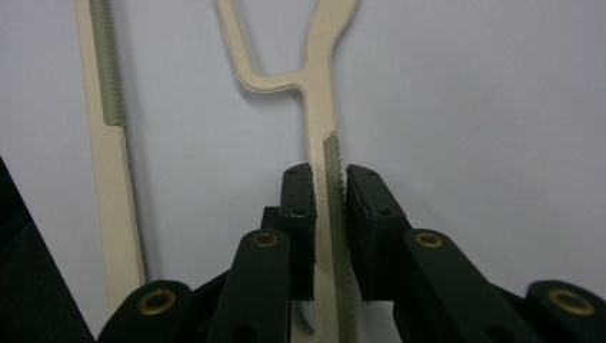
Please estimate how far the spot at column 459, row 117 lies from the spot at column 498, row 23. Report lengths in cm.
5.1
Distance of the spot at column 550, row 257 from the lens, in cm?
10.5
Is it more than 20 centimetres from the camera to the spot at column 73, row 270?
no
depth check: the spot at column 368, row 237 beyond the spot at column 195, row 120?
no
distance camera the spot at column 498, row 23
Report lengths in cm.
13.4
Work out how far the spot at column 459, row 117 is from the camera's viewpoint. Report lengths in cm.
12.1
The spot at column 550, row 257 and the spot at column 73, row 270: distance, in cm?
16.4
